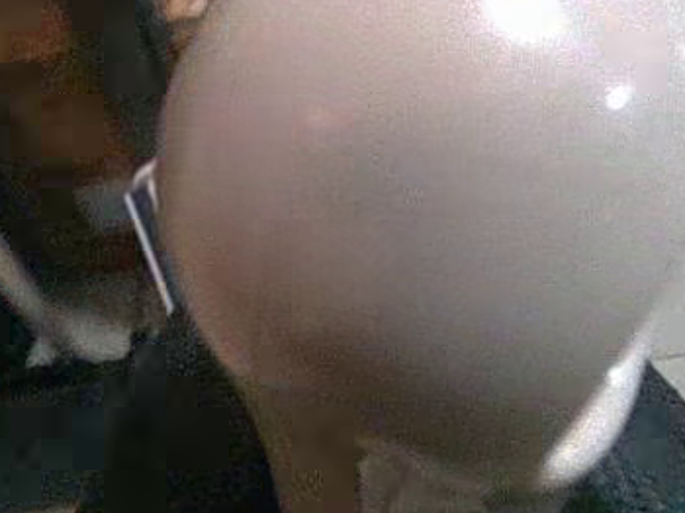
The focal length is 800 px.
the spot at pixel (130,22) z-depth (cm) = 67.3
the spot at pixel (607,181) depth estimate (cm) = 5.4
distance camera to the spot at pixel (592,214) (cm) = 5.5
